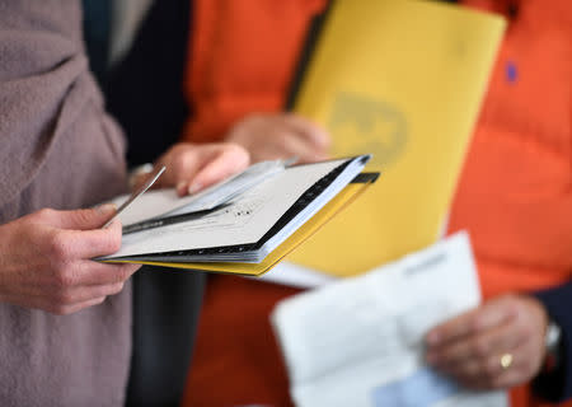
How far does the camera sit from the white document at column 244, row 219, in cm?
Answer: Estimated at 51.5 cm.
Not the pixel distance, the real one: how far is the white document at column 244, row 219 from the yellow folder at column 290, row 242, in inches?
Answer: Just about 1.5 in.
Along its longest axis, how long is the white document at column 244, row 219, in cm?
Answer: 20.0 cm.
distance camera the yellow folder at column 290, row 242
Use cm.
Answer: The depth is 50.5 cm.
